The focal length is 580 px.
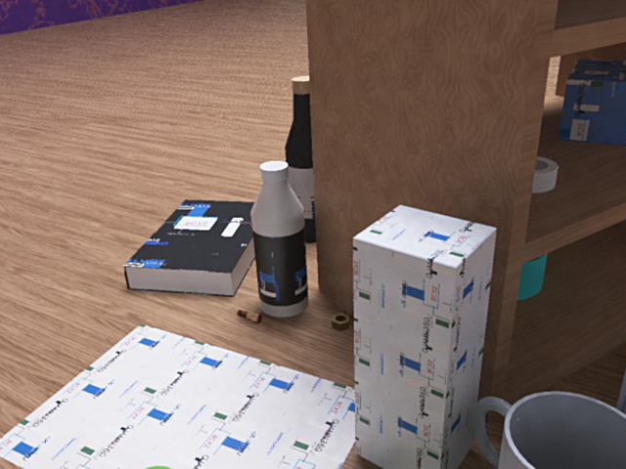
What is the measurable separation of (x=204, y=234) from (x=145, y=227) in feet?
0.531

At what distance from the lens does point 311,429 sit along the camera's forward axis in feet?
1.729

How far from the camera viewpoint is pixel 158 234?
0.815 m

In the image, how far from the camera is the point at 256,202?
0.644 m

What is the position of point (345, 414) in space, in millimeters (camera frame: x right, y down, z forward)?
(30, 167, 542)

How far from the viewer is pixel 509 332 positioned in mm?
492

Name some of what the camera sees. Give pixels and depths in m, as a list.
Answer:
- mug (562,434): 0.445 m
- book (197,250): 0.768 m
- bottle (280,244): 0.643 m

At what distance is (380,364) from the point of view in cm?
44.0

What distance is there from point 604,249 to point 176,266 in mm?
548

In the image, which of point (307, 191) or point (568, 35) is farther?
point (307, 191)

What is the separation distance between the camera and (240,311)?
684 mm

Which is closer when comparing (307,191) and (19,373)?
(19,373)

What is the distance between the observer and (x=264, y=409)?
55.1 centimetres

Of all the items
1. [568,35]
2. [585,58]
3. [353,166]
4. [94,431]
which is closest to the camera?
[568,35]

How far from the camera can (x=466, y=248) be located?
386 mm

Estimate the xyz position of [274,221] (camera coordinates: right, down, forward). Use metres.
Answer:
(-0.042, -0.014, 0.630)

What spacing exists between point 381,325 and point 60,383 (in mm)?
366

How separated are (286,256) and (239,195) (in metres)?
0.395
